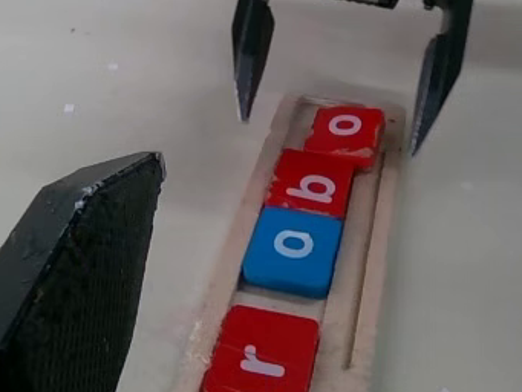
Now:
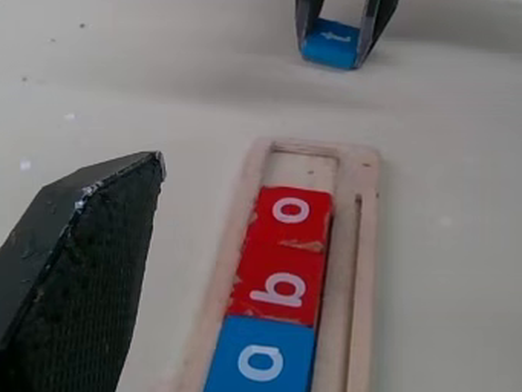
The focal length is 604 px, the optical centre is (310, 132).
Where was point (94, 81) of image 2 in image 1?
[139, 31]
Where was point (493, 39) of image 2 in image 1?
out of view
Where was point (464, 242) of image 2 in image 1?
[483, 198]
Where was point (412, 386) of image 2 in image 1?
[420, 323]
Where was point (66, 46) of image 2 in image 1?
out of view
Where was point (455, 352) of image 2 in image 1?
[464, 297]
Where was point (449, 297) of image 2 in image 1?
[463, 247]
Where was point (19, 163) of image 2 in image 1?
[67, 101]
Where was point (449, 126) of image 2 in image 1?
[478, 90]
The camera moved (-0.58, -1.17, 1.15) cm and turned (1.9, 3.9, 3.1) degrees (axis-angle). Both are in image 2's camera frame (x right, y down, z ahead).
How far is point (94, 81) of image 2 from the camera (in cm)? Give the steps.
Match in image 1: (139, 31)
Lens distortion: small
Corrected for the turn = (139, 31) rotated by (-1.9, -3.9, -3.1) degrees = (90, 60)
Shift in y = 60 - 81 = -21 px
Pixels from centre = 60 - 132 = -72 px
Depth = (focal length × move down - pixels from centre × move ahead) / shift = (604 × (-1.17) - (-72) × 1.15) / (-21) = (-706.68 - (-82.8)) / (-21) = -623.88 / (-21) = 29.7 cm
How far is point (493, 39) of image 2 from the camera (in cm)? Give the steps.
Match in image 1: out of view, so can't triangulate
Depth ≈ 36.7 cm
